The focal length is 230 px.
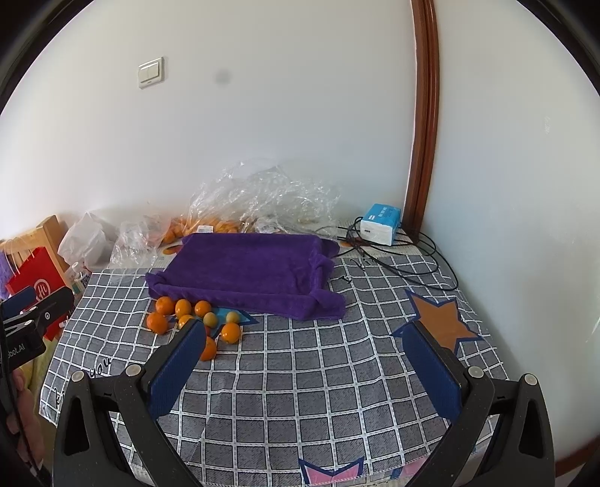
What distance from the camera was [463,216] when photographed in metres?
0.485

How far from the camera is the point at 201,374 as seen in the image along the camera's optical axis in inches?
11.51

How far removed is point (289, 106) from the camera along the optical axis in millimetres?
534

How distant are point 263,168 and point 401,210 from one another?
0.475 meters

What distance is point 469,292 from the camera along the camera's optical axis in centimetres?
47.0

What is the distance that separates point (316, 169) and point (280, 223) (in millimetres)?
198

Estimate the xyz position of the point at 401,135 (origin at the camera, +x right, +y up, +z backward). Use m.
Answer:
(0.295, 0.366, -0.594)

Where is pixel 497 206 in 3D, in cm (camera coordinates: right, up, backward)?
(41.3, 10.5, -36.1)

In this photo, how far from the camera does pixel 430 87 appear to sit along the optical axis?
463mm

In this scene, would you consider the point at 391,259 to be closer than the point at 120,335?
No

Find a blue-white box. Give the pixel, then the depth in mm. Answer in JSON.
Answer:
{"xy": [380, 224], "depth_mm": 566}

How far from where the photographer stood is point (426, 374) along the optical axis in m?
0.077

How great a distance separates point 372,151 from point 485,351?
1.963 feet

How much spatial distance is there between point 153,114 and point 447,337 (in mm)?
913

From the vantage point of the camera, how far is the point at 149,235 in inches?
20.59

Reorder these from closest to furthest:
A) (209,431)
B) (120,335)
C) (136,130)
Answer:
(209,431) → (120,335) → (136,130)

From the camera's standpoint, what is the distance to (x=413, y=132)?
58.6 centimetres

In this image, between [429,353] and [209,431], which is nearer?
[429,353]
